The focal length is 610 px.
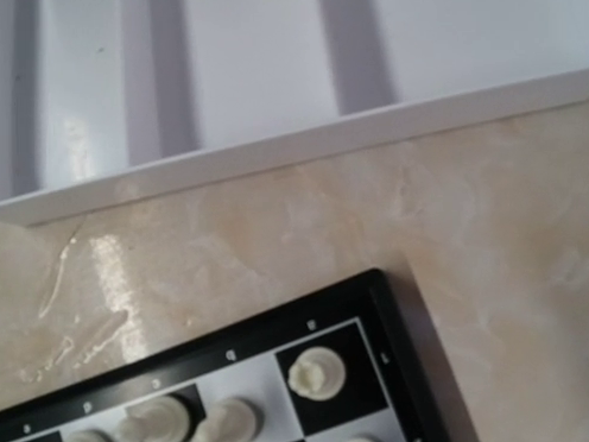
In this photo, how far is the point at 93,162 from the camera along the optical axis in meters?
0.262

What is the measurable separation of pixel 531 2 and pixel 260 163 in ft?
0.424

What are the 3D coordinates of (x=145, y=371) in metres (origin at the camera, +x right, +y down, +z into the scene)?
(-0.057, 0.057, 0.224)

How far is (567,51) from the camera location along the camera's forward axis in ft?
0.736

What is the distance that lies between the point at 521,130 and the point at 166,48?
157mm

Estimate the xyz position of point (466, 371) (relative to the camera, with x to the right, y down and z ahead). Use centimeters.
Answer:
(6.2, 5.5, 21.3)

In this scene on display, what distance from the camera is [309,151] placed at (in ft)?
0.750

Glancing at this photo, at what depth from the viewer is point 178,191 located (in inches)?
9.91

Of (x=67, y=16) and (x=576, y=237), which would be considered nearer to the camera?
(x=576, y=237)

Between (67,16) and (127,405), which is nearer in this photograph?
(127,405)

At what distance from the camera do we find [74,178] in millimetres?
262

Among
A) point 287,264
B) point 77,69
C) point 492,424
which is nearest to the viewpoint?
point 492,424

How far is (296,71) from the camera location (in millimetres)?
248

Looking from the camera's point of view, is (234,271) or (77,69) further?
(77,69)

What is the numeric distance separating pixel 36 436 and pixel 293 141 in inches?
6.19

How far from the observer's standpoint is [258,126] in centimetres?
24.7

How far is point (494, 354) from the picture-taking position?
0.694ft

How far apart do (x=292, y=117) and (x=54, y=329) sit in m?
0.139

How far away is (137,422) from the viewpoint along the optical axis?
0.636 feet

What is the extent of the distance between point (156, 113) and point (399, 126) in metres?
0.108

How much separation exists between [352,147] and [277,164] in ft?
0.098

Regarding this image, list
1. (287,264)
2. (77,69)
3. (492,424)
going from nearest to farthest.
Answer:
1. (492,424)
2. (287,264)
3. (77,69)

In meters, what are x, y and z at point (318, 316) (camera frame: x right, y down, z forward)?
(0.009, 0.034, 0.213)
